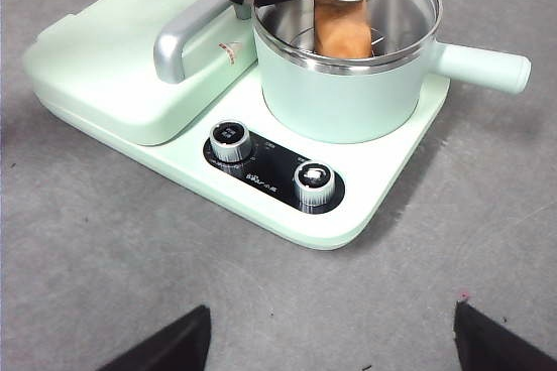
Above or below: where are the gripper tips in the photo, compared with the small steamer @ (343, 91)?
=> below
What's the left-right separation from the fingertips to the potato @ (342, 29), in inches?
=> right: 0.4
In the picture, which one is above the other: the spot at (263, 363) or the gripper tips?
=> the gripper tips
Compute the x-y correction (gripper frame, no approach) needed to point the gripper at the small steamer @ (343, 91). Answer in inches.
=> right: 0.4, then up: 1.2
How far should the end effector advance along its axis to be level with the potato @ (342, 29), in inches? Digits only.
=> 11.9
